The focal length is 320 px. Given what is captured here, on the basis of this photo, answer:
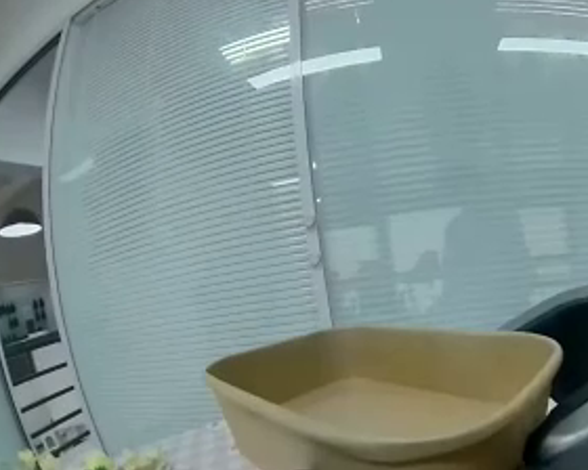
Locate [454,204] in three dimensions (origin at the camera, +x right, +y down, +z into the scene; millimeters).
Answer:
(383, -91, 725)

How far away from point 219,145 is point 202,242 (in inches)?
11.11

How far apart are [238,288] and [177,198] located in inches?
13.75

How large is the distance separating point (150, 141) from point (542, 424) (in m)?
1.253

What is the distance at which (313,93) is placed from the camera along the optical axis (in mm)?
895

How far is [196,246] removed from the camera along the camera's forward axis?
1.013m

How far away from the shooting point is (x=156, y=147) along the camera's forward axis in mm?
1110

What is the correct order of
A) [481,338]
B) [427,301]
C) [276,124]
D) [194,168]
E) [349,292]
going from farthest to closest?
[194,168] → [276,124] → [349,292] → [427,301] → [481,338]

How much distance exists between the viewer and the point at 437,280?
0.725 meters

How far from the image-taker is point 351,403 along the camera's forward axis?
13.6cm

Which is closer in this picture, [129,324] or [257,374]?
[257,374]

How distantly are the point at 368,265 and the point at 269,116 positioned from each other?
0.505 meters

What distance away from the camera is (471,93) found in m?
0.732

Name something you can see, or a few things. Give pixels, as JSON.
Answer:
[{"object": "container", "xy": [381, 433]}]

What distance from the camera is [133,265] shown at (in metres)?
1.118

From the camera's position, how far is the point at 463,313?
69.2 centimetres

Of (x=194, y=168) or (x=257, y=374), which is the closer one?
(x=257, y=374)

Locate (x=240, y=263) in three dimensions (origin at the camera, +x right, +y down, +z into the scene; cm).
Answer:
(-15.1, 7.7, 94.5)
